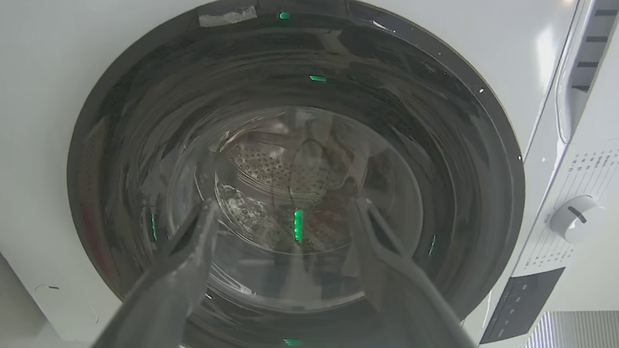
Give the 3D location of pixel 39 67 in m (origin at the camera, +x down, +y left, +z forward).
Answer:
(-0.117, 0.292, 0.344)

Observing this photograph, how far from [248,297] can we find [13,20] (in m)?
0.430

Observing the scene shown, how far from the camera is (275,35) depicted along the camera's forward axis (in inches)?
11.30

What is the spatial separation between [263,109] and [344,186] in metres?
0.153

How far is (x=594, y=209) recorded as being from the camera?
15.94 inches

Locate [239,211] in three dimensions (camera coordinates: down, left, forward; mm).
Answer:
(53, 98, 465)

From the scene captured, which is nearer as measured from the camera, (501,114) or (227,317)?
(501,114)

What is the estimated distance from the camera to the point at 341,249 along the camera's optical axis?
47.7cm

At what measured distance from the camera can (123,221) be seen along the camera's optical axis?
1.272 ft

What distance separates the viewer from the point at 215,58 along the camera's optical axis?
29.9 centimetres

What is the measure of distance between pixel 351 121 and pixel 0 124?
421 millimetres

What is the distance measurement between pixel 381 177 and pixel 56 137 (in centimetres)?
39.1

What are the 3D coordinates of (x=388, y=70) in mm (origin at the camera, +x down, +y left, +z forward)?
(-90, -68, 298)

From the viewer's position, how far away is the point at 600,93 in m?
0.350

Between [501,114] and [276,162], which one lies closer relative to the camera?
[501,114]

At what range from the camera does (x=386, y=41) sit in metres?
0.285

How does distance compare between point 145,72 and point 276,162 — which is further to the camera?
point 276,162

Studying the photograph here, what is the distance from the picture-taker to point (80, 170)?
352mm

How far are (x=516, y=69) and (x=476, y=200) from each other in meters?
0.131

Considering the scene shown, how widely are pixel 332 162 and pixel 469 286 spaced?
8.65 inches

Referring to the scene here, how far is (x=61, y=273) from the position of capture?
49.0 cm
